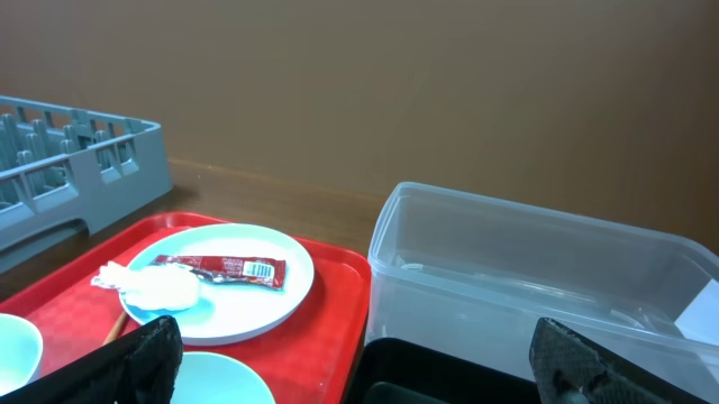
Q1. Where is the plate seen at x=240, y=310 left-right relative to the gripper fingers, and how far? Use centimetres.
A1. For the plate seen at x=240, y=310: 11.0 cm to the left.

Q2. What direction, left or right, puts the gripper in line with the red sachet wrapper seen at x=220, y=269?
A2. Confirmed: left.

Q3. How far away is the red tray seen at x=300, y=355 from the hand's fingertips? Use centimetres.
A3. Approximately 24.2 cm.

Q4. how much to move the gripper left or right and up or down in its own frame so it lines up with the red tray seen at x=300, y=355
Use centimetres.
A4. The sideways and vertical offset from the gripper's axis to the red tray seen at x=300, y=355 is 4.9 cm to the left and 17.8 cm down.

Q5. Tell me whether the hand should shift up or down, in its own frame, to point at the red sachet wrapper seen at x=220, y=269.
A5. In gripper coordinates, the vertical direction toward the red sachet wrapper seen at x=220, y=269 is down.

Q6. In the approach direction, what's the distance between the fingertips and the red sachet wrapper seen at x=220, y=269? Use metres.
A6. 0.240 m or so.

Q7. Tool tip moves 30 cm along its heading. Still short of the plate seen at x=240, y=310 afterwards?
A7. No

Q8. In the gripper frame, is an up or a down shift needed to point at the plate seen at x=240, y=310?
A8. For pointing at the plate seen at x=240, y=310, the required vertical shift in the gripper frame is down.

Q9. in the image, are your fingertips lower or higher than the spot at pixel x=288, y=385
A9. The fingertips are higher in the image.

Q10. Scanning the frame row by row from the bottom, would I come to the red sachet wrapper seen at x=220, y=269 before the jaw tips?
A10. No.

